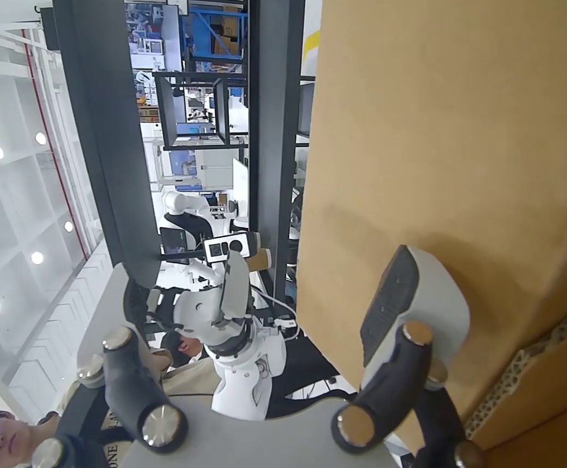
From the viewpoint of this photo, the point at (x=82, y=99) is 39.4 cm away.
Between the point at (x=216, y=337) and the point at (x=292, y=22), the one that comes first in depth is the point at (x=216, y=337).
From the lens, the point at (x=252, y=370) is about 35.2 cm away.
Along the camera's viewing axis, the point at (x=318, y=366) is 81.7 cm out.
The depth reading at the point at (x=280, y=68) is 47.5 cm.
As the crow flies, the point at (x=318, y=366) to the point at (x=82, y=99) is 87.0 cm.
